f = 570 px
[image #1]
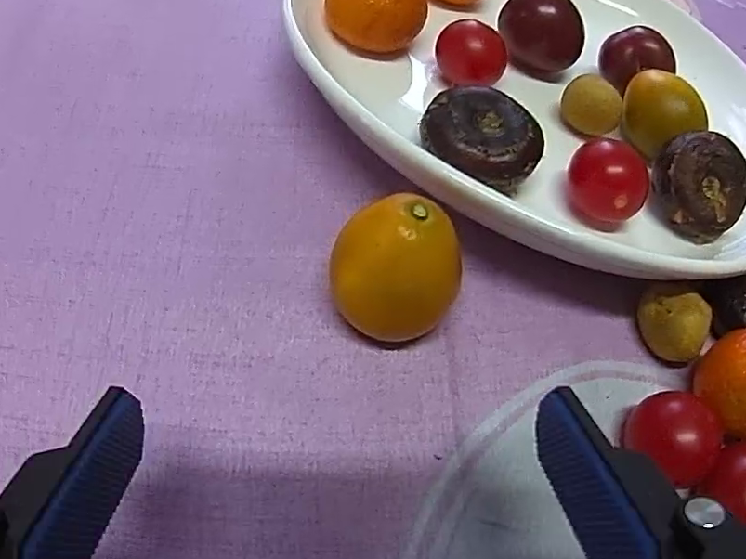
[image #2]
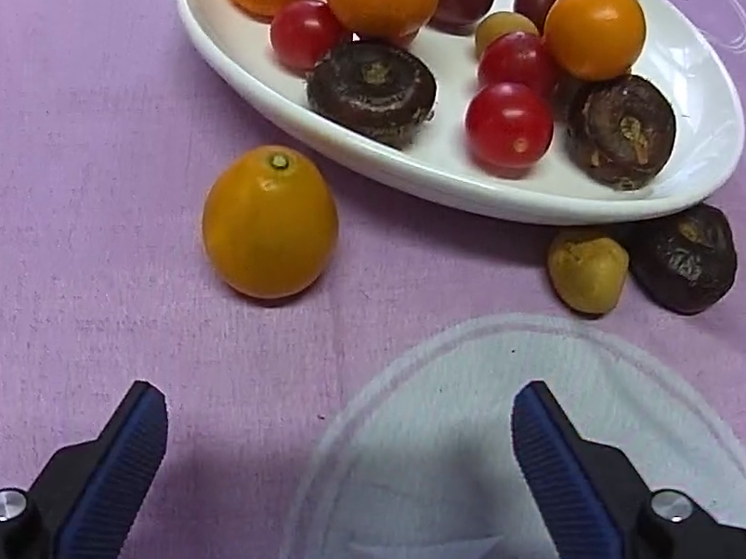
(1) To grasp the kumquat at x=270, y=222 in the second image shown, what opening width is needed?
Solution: 0.036 meters
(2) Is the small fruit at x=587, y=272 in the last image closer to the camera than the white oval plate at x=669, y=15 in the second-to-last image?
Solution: yes
